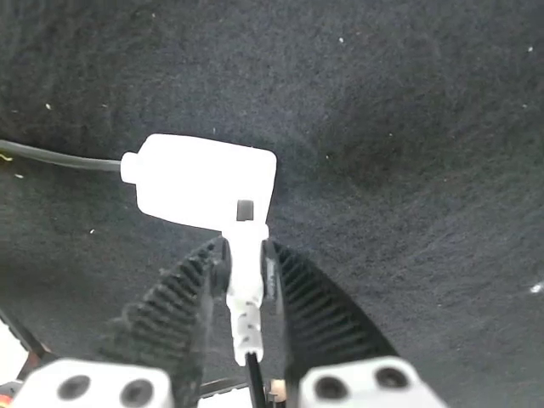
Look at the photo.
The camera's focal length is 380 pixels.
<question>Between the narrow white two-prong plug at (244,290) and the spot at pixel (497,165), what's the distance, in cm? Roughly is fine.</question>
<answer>Straight line: 10 cm.</answer>
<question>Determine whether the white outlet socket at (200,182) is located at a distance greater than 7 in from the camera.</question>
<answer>no</answer>
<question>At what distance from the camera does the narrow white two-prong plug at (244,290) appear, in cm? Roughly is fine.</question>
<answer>I'd estimate 12 cm.</answer>
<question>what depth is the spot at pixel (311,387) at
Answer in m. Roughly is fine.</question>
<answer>0.07 m, roughly.</answer>
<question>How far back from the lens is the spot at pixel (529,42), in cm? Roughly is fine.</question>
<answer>The depth is 12 cm.</answer>
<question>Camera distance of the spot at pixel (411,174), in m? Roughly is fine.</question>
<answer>About 0.15 m.</answer>
